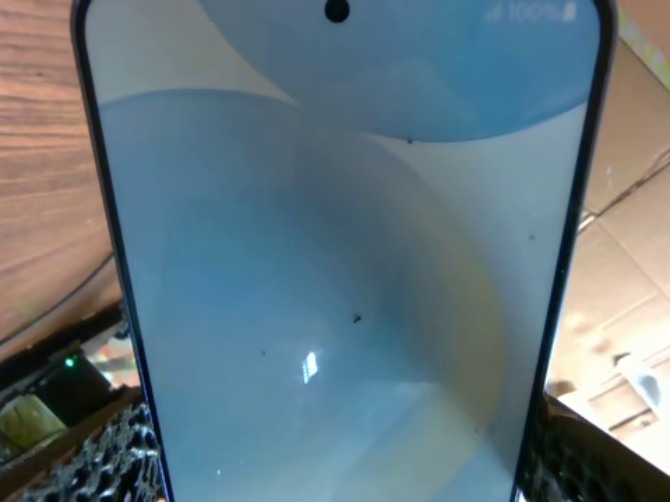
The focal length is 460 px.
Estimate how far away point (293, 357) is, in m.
0.08
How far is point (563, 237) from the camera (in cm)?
7.3
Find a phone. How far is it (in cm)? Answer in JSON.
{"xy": [342, 140], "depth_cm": 7.0}
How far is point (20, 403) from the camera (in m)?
0.48
